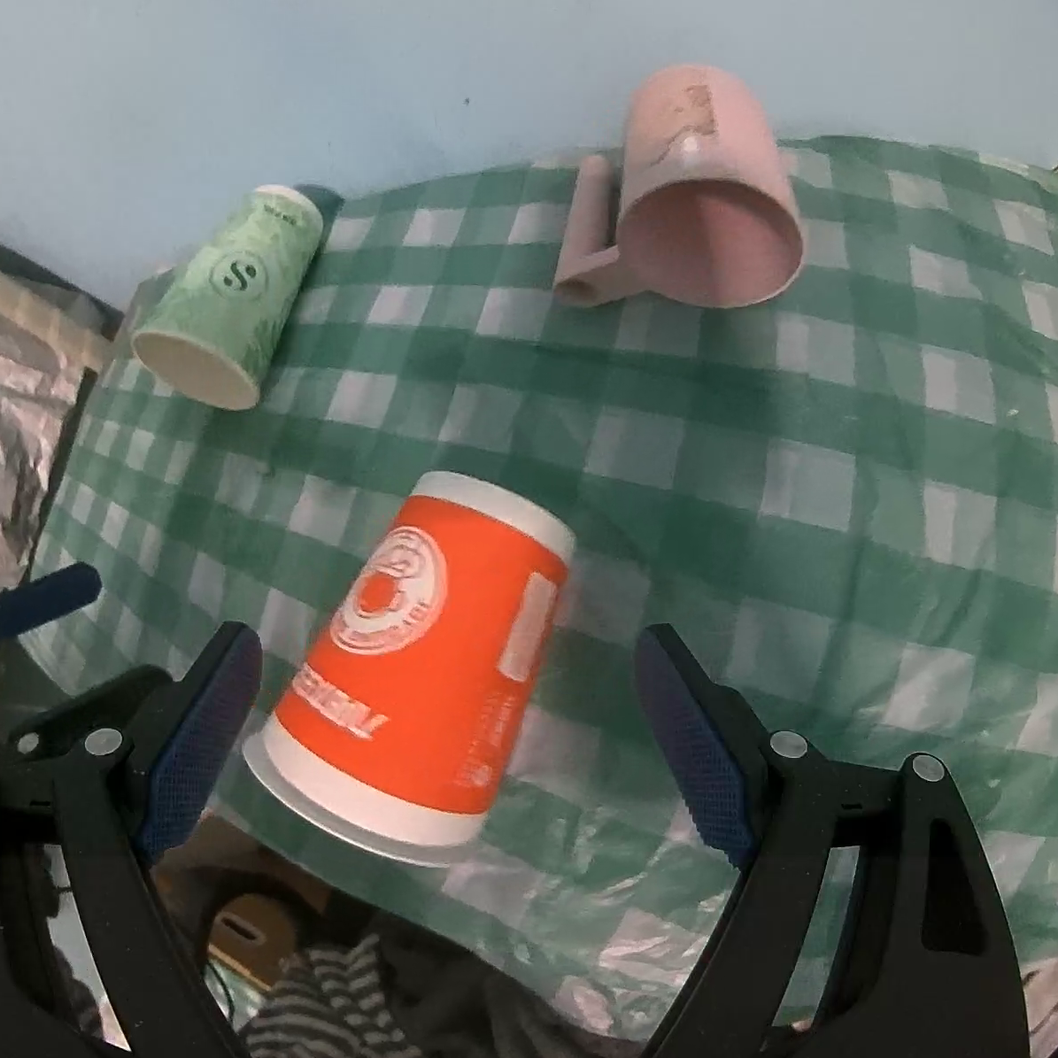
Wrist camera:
Operator: If image x increased to the left instead, would the x of the pink mug minus the x of the orange paper cup near (392, 732) be positive or negative?
Robot: negative
Operator: If the orange paper cup near (392, 732) were shoved straight toward the pink mug, which way would it slide in the camera's view, left or right?
Robot: right
Operator: With depth measured from the camera, does `depth(the orange paper cup near (392, 732)) > depth(the green cup near (211, 336))` hold?
Robot: no
Operator: If the gripper always grabs whichever remaining object is closest to the camera, would it grab the orange paper cup near (392, 732) later than the pink mug?
Robot: no
